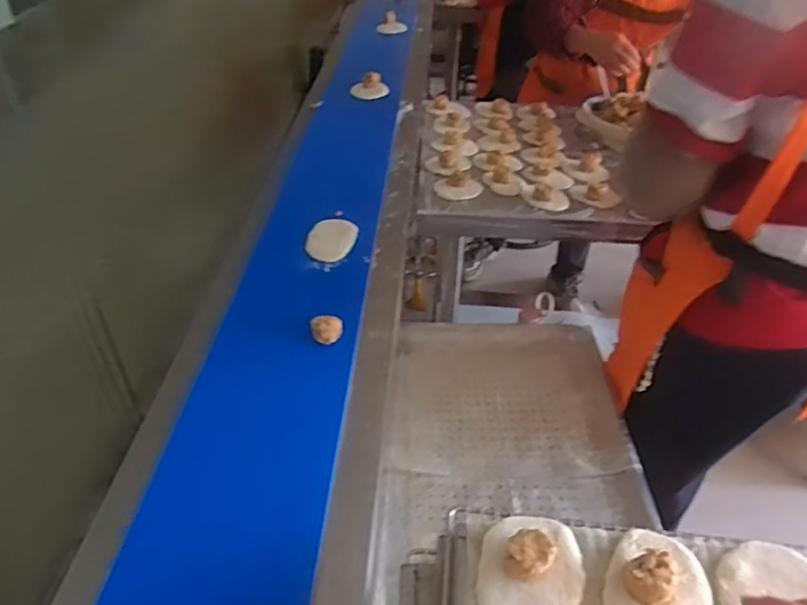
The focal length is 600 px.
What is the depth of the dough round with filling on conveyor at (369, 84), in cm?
158.1
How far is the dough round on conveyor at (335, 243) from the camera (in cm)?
103.7
